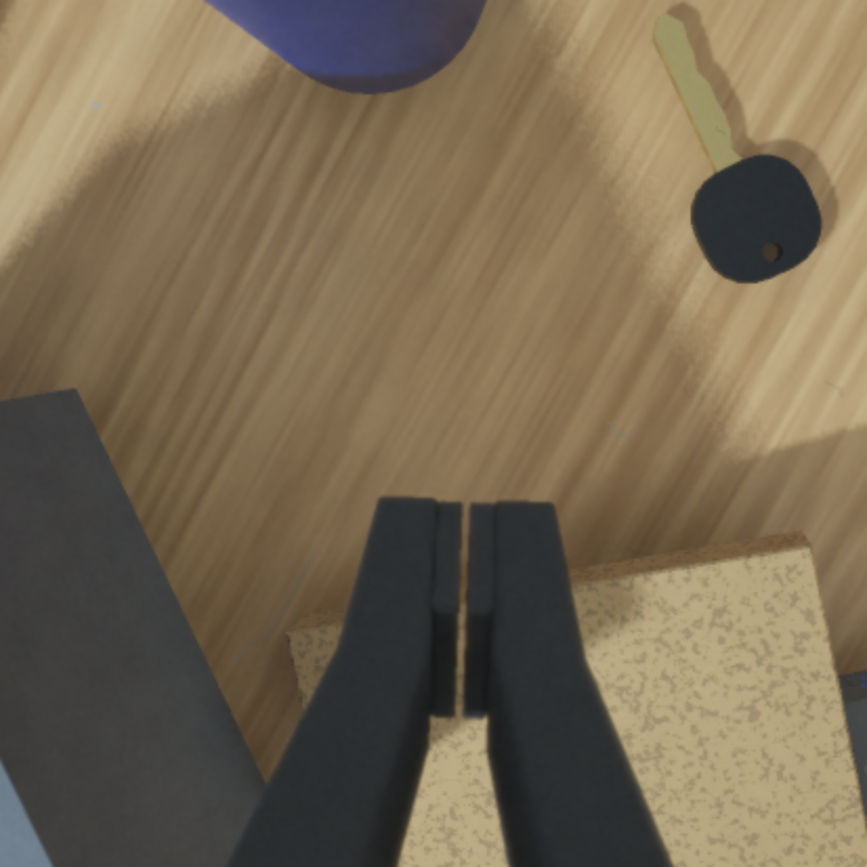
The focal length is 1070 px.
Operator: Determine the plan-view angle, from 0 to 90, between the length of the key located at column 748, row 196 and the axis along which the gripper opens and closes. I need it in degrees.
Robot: 62 deg
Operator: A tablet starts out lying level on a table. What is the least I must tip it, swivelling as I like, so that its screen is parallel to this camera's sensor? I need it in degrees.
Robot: 7 deg
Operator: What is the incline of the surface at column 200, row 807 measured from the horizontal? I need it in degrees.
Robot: 90 deg
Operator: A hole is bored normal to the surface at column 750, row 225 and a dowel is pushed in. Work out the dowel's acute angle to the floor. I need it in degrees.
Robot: 90 deg
